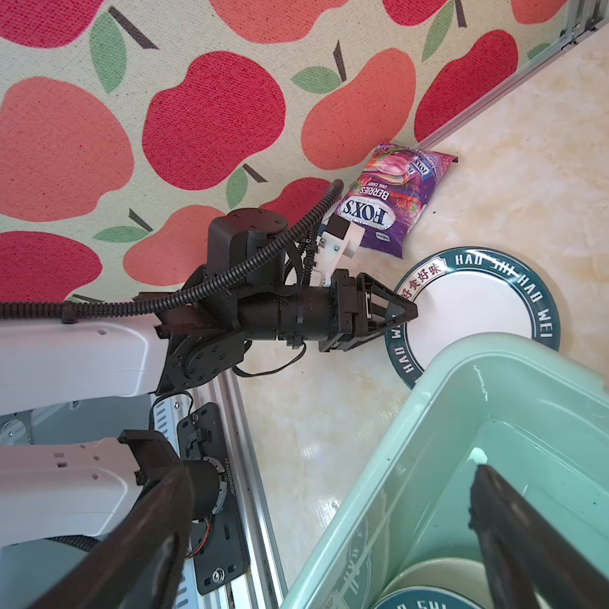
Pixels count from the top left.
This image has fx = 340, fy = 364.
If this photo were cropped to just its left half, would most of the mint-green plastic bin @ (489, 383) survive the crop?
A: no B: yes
A
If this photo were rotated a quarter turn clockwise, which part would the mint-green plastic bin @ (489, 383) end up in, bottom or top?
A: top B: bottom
B
